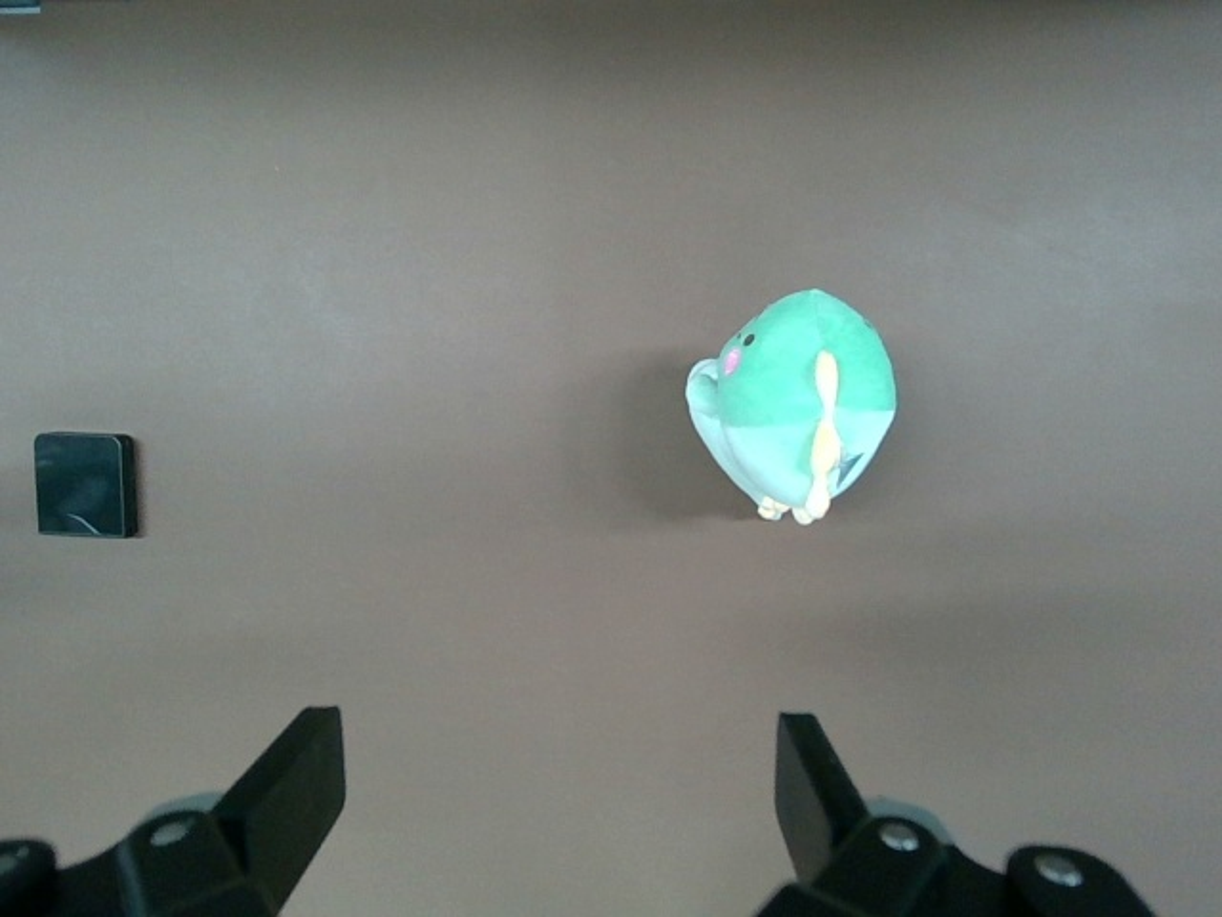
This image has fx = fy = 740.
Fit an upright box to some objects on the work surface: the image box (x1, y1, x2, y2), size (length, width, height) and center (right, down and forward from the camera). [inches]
green plush toy: [687, 290, 897, 525]; [4.6, 4.4, 7.2]; [4.4, -1.4, 19.4] in

